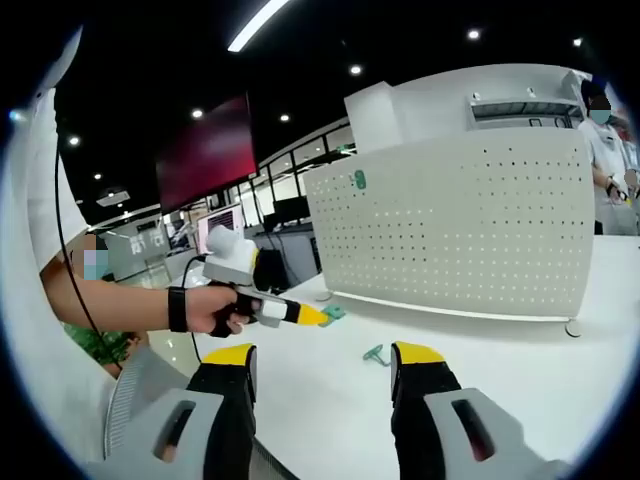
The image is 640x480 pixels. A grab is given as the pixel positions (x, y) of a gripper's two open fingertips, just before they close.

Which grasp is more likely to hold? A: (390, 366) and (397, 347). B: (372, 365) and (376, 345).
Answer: B

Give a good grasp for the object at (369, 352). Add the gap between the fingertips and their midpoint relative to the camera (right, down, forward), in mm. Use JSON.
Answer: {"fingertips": [[370, 367], [380, 342]], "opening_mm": 69, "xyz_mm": [96, 195, 342]}

